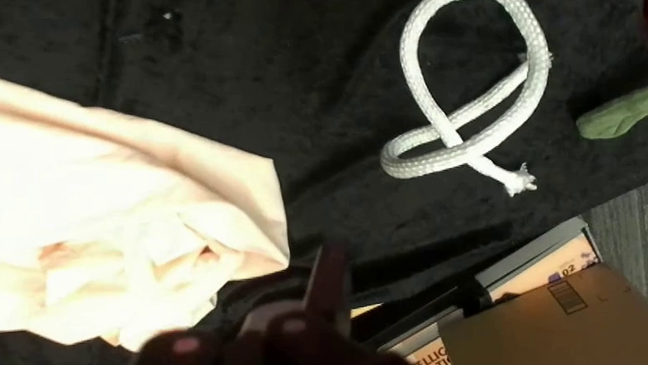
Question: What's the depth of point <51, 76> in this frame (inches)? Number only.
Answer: 17.7

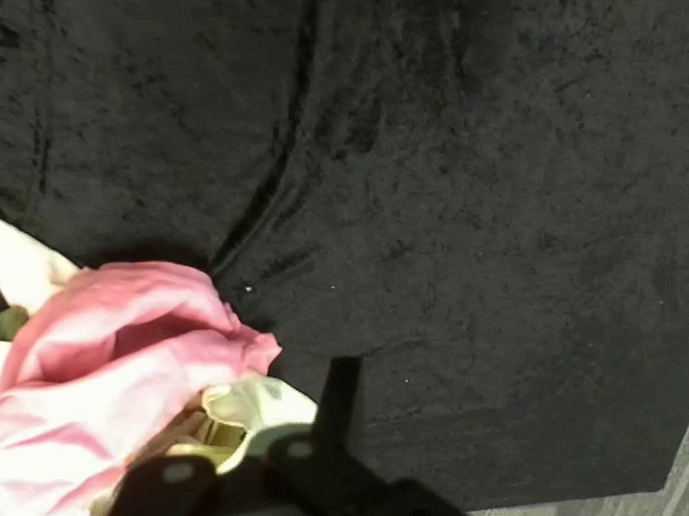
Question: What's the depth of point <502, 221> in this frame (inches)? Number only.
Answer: 24.9

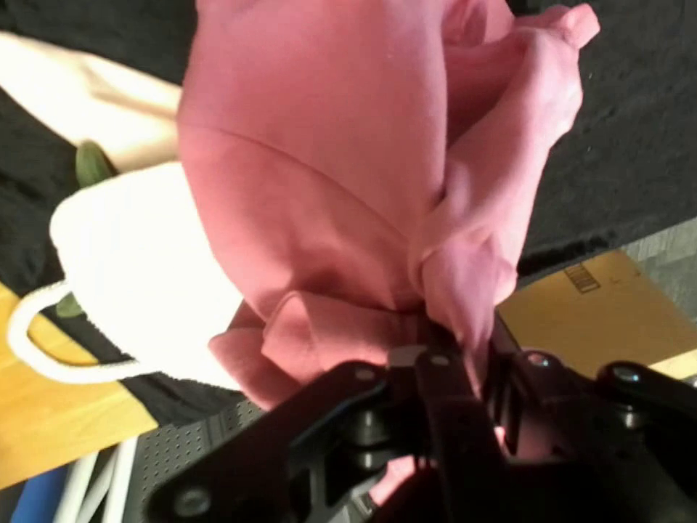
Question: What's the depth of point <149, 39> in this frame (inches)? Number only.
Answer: 12.7

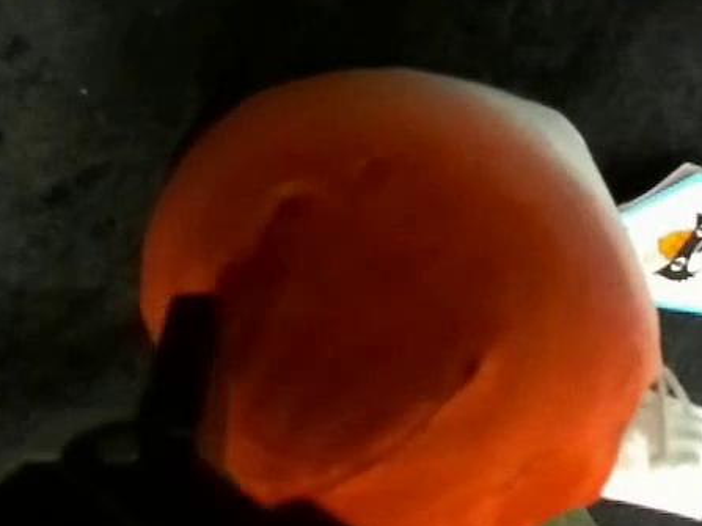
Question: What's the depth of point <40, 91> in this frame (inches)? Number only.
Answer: 7.8

